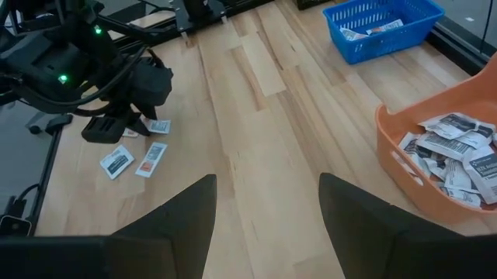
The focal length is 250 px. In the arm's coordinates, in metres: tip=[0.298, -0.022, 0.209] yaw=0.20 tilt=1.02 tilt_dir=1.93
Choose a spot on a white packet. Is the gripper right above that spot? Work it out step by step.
White packet: pixel (119, 159)
Going straight down, the gripper lands at: (304, 271)
Gap right in the picture ≈ -0.297 m
Gap up in the picture ≈ 0.190 m
Picture right, in the arm's axes = (cos(yaw), sin(yaw)) = (cos(0.20), sin(0.20)) = (0.980, 0.199)
Picture up, in the arm's axes = (-sin(yaw), cos(yaw)) = (-0.199, 0.980)
Move = gap right · picture right + gap up · picture up = -0.297 · (0.980, 0.199) + 0.190 · (-0.199, 0.980) = (-0.329, 0.127) m
New position = tip + move = (0.298, -0.022) + (-0.329, 0.127) = (-0.031, 0.105) m
Length of the move = √((-0.329)² + 0.127²) = 0.353 m
Lined up (within 0.02 m)? 0.353 ≥ 0.02, so no
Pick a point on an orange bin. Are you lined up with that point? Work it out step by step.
Orange bin: pixel (470, 99)
Going straight down, the gripper lands at: (304, 271)
Gap right in the picture ≈ 0.244 m
Gap up in the picture ≈ 0.191 m
Picture right, in the arm's axes = (cos(yaw), sin(yaw)) = (cos(0.20), sin(0.20)) = (0.980, 0.199)
Picture up, in the arm's axes = (-sin(yaw), cos(yaw)) = (-0.199, 0.980)
Move = gap right · picture right + gap up · picture up = 0.244 · (0.980, 0.199) + 0.191 · (-0.199, 0.980) = (0.201, 0.236) m
New position = tip + move = (0.298, -0.022) + (0.201, 0.236) = (0.499, 0.214) m
Length of the move = √(0.201² + 0.236²) = 0.310 m
Lined up (within 0.02 m)? 0.310 ≥ 0.02, so no
